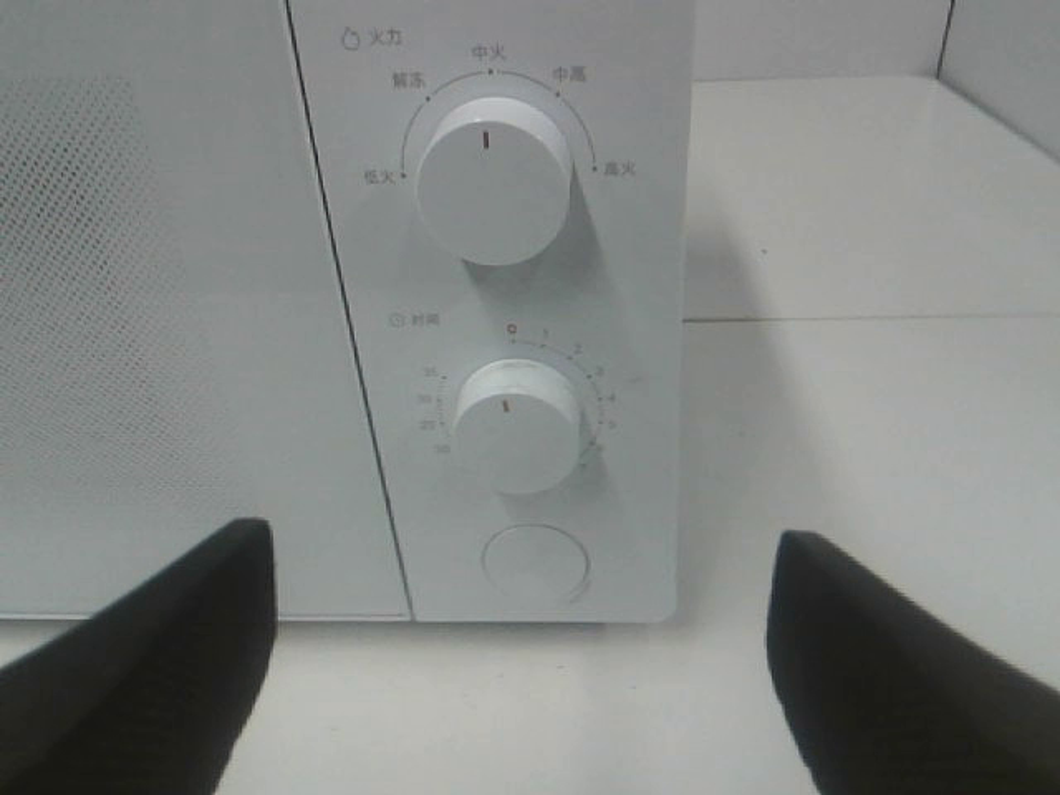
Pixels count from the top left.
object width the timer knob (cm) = 3.4
